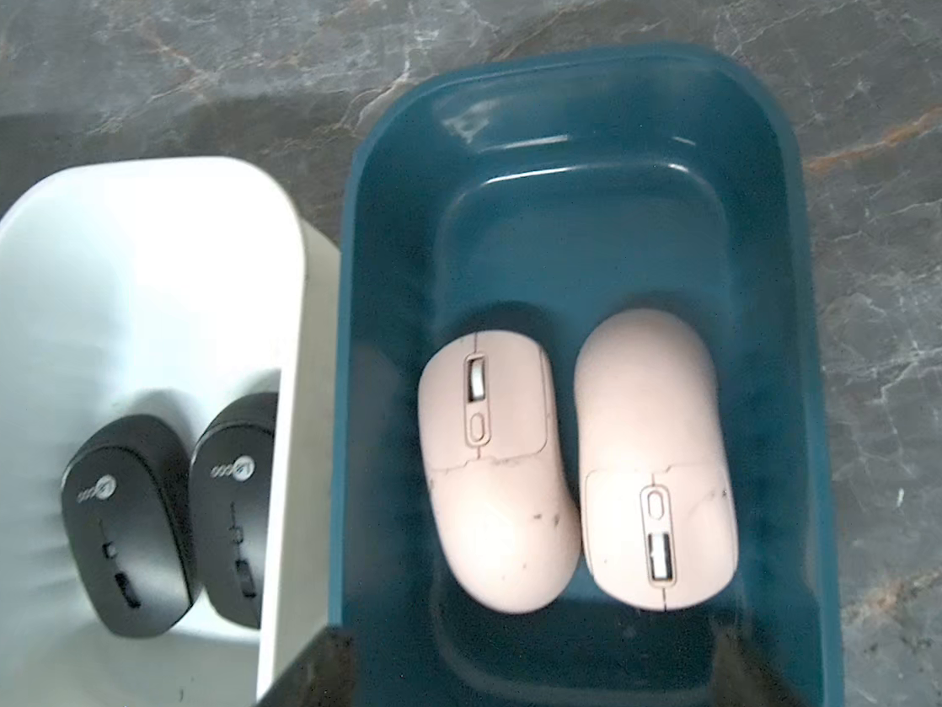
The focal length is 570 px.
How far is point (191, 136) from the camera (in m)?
0.316
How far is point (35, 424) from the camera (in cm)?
26.9
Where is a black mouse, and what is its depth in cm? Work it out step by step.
Location: (125, 481)
Opposite edges: (66, 531), (187, 522)
Size in pixels = sqrt((187 - 66)**2 + (531 - 522)**2) = 121 px
True size ~ 5.4 cm
Depth = focal length * true size / size in pixels = 570 * 5.4 / 121 = 25.4 cm
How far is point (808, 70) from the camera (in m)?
0.254
